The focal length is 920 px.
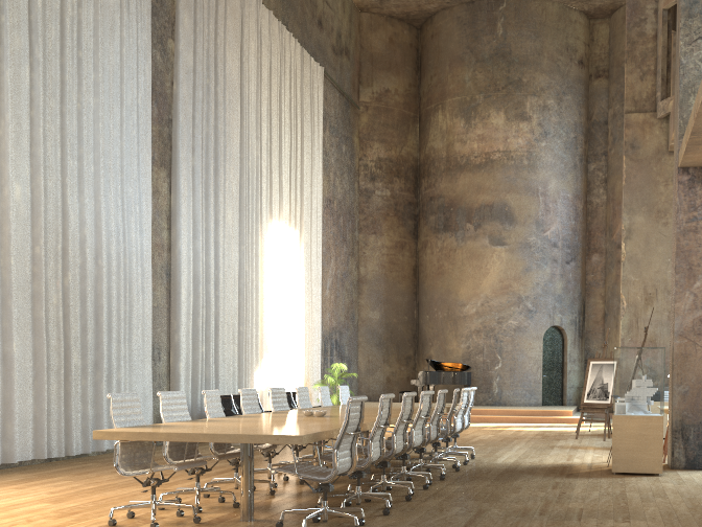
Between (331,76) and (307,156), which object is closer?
(307,156)

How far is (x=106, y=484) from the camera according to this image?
967cm

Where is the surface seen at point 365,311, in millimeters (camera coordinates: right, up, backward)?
(411, -1387, -26930)

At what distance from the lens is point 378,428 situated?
7743 mm

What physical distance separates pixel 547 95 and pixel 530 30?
5.90 feet

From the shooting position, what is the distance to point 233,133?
1814cm

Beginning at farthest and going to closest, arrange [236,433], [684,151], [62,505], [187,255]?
[187,255], [684,151], [62,505], [236,433]

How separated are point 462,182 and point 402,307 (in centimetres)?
407

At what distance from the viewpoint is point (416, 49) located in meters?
28.8

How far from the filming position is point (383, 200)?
27.5 metres

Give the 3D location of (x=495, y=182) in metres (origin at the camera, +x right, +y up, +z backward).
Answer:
(4.03, 2.22, -25.99)

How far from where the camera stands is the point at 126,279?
1391 cm

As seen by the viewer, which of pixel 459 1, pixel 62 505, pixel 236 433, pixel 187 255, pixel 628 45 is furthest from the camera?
pixel 459 1

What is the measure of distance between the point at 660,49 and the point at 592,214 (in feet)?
29.1

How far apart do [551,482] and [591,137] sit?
19.1m

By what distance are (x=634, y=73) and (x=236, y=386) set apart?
33.2 feet

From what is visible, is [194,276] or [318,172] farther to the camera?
[318,172]

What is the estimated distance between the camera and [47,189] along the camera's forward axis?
12247mm

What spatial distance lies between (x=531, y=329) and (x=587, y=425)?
4270 mm

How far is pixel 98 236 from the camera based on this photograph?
522 inches

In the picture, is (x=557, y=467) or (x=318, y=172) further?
(x=318, y=172)

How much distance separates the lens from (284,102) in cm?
2094

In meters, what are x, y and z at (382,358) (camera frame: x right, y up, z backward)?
(0.93, -2.76, -26.95)
